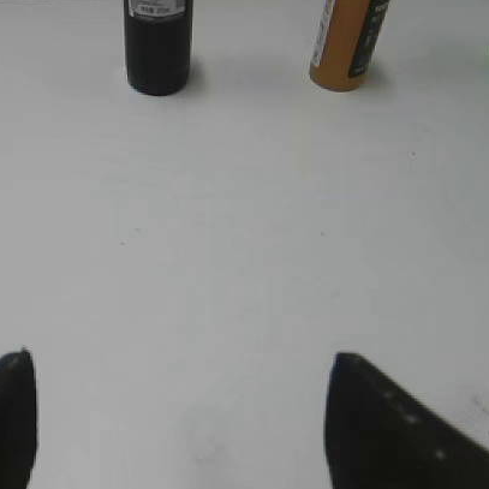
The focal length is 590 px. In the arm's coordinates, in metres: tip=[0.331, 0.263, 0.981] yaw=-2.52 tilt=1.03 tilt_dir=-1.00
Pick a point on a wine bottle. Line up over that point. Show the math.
Wine bottle: at (161, 30)
Going straight down, the gripper lands: below the image
Offset right in the image: about 0.001 m
Offset up in the image: about 0.412 m
Image right, in the arm's axes = (cos(yaw), sin(yaw)) = (cos(-2.52), sin(-2.52)) = (-0.813, -0.582)
Image up, in the arm's axes = (-sin(yaw), cos(yaw)) = (0.582, -0.813)
Move = offset right * image right + offset up * image up = 0.001 * (-0.813, -0.582) + 0.412 * (0.582, -0.813) = (0.239, -0.336) m
New position = tip + move = (0.331, 0.263) + (0.239, -0.336) = (0.570, -0.073) m
Length of the move = sqrt(0.239^2 + (-0.336)^2) = 0.412 m
Lined up to begin with (within 0.02 m)? 0.412 >= 0.02, so no
